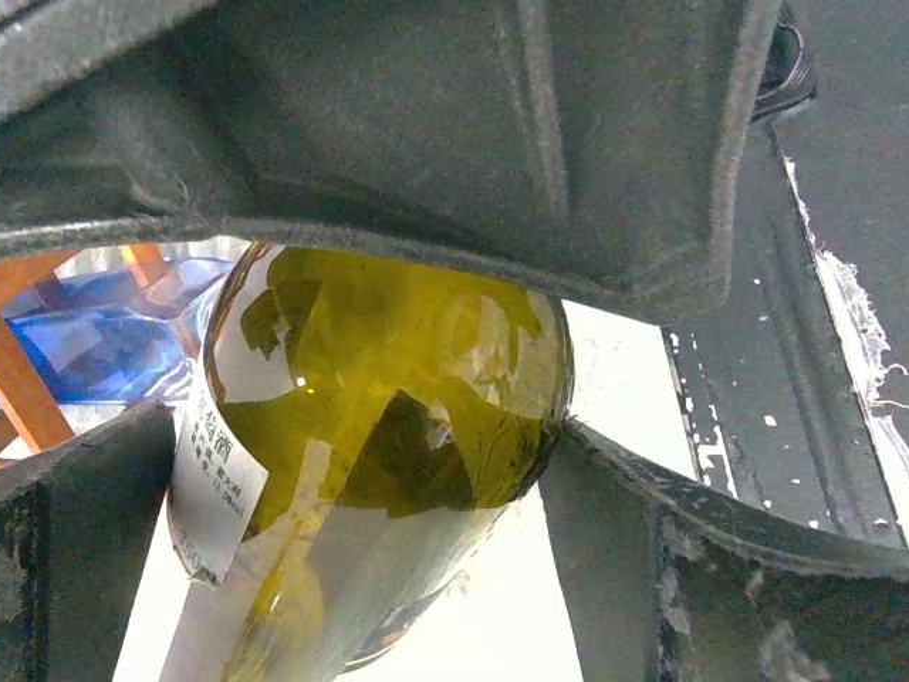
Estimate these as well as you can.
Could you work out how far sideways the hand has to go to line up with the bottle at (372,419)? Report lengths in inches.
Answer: right: 0.2 inches
